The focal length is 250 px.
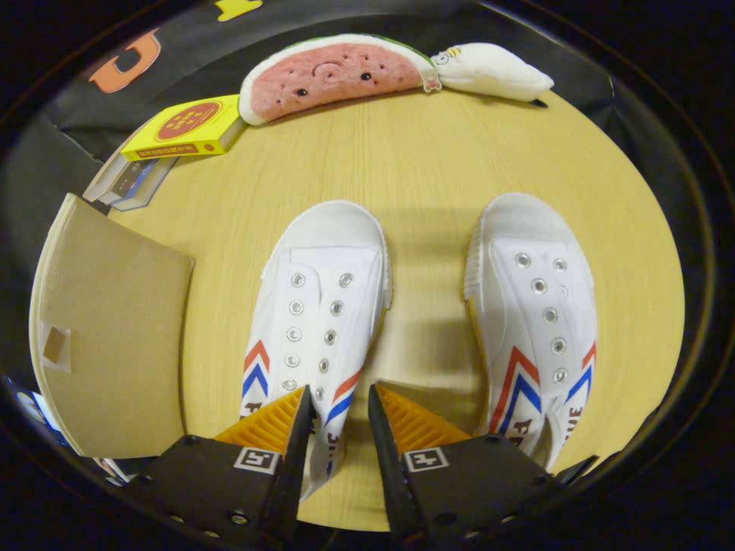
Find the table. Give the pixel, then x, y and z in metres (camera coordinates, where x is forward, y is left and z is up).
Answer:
(433, 168), at (0.209, -0.065, 0.116)

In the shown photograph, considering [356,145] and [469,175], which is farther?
[356,145]

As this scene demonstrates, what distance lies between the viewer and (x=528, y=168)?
191 millimetres

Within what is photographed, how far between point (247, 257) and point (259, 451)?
19.4 centimetres

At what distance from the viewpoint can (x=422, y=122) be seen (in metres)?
0.24

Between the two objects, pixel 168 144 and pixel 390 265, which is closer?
pixel 390 265

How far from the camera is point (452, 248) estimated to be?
178 millimetres

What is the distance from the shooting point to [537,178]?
0.18 metres

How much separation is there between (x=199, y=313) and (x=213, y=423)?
133 mm

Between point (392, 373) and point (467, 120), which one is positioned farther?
point (467, 120)

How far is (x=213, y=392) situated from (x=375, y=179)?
0.28 meters

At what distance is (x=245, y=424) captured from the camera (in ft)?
0.27

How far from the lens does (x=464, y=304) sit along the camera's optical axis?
0.534 feet

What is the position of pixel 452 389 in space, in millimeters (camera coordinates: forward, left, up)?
(143, -60, -88)

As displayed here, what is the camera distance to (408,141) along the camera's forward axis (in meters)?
0.23

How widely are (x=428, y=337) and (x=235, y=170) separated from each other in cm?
32.7

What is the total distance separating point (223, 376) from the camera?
0.18 m

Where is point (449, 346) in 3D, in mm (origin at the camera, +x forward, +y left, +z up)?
(155, -57, -54)
